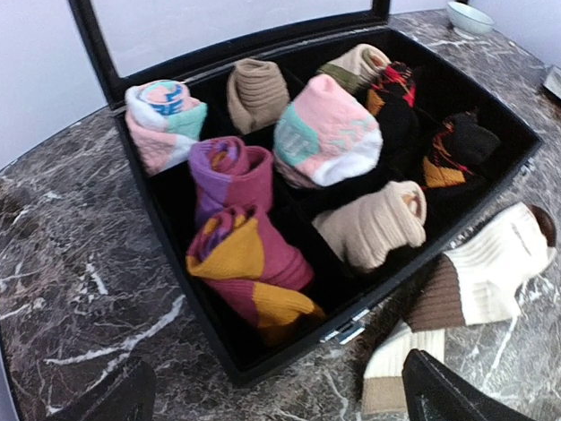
Answer this for the image: the spot at (181,399) closer to the camera than the spot at (258,16)?
Answer:
Yep
Going by depth from the camera, is the spot at (185,316) the nearer one relative to the spot at (125,237)?
Answer:
Yep
Say the depth of the spot at (99,296). (Unit: cm)
Answer:
~22.8 centimeters
Estimate the real-world distance between the spot at (125,237) and the spot at (181,399). (Unit: cm)
Answer:
~15.2 centimeters
